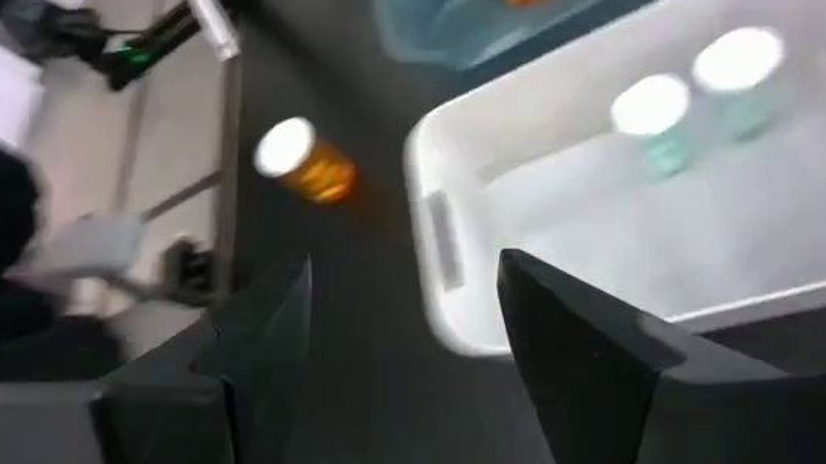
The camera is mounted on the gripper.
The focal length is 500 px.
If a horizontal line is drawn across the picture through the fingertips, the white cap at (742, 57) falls above it.
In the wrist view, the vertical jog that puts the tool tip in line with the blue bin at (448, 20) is 4.3 centimetres up.
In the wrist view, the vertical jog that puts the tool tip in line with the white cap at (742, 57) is 3.5 centimetres up.
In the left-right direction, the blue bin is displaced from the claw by 5.5 centimetres right.
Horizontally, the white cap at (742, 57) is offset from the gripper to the right.
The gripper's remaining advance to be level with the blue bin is 34.2 centimetres.
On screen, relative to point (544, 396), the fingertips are higher.
